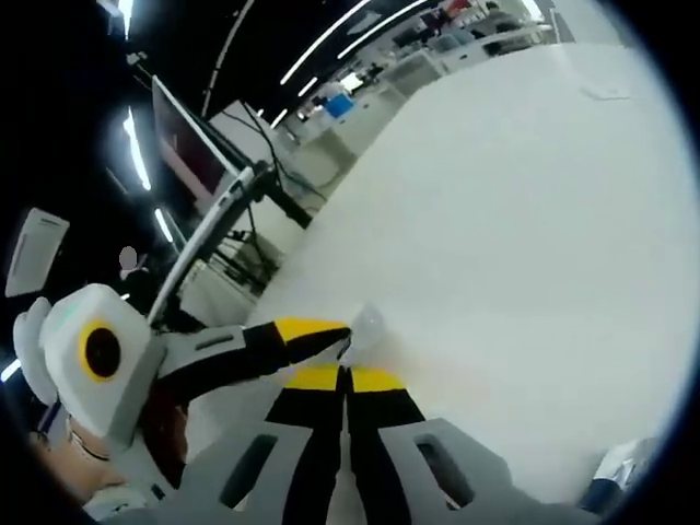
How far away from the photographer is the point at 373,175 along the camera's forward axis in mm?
330

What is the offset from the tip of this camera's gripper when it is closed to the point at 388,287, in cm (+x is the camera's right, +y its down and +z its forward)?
(1.9, -3.9, 3.6)

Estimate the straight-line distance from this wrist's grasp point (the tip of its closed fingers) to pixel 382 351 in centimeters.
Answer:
1.0

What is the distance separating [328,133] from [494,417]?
3307mm

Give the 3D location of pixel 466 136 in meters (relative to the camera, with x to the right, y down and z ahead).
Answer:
(0.145, -0.154, 0.222)

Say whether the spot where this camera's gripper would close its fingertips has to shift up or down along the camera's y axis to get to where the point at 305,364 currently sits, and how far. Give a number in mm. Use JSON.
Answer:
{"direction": "down", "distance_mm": 23}

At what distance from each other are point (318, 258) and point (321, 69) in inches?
208.72

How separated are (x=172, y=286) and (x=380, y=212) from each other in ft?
0.892

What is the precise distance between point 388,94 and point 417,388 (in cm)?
224.4

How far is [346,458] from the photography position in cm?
9.3

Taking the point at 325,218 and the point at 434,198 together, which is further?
the point at 325,218

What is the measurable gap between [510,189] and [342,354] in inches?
6.66

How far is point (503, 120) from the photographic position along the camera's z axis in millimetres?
187

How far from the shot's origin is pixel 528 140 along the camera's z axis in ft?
0.469

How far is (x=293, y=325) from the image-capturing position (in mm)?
145

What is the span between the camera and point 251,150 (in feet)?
11.092

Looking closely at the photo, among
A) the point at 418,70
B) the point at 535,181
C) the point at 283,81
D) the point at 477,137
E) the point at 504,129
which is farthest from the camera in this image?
the point at 283,81

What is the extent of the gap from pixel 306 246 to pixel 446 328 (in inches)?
9.52

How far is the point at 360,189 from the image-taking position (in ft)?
1.066

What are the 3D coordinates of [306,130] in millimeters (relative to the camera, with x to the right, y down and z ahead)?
(-546, -1830, 2787)

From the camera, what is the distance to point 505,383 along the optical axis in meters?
0.073

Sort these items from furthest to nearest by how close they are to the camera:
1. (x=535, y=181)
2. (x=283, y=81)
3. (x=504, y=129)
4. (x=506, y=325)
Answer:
(x=283, y=81) → (x=504, y=129) → (x=535, y=181) → (x=506, y=325)

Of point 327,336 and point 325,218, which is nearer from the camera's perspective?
point 327,336

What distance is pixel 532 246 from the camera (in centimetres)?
10.0

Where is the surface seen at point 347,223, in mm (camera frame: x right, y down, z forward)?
(1, -49, 279)

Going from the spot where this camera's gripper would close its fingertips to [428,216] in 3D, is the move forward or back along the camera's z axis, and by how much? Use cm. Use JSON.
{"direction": "forward", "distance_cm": 5.6}
